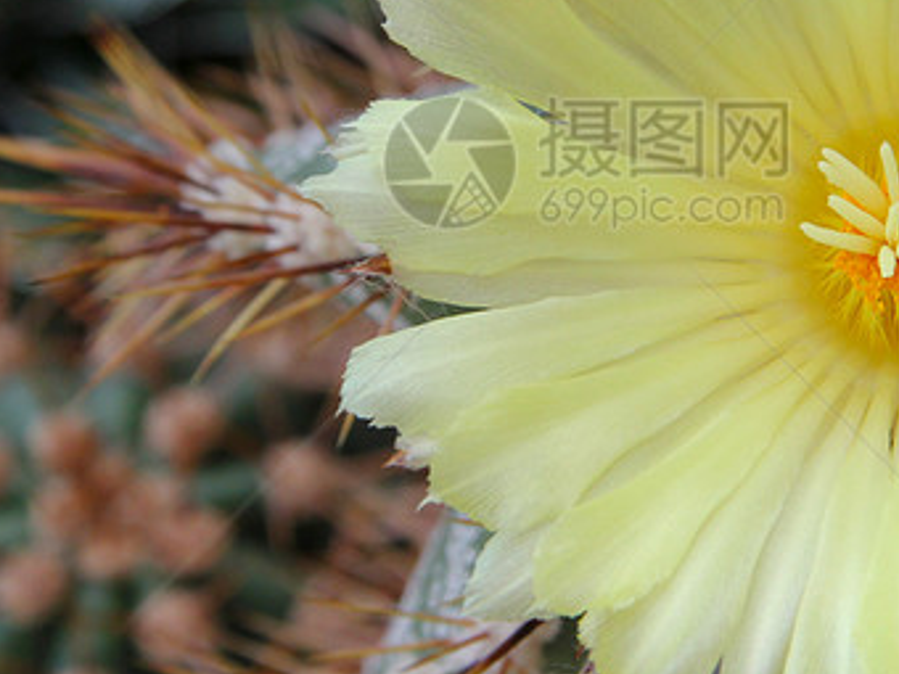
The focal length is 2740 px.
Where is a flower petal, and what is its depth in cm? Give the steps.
Location: (535, 207)
Opposite edges: (308, 181), (789, 249)
Size in the image = √((789 − 308)² + (249 − 181)²) = 486 px
Actual size ≈ 3.4 cm
Distance = focal length × actual size ÷ size in the image = 2740 × 3.4 ÷ 486 = 19.2 cm
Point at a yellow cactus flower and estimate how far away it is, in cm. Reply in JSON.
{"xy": [881, 210], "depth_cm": 19.8}
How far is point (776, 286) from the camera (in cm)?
20.3
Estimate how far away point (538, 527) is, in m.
0.19
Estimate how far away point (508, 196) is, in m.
0.19
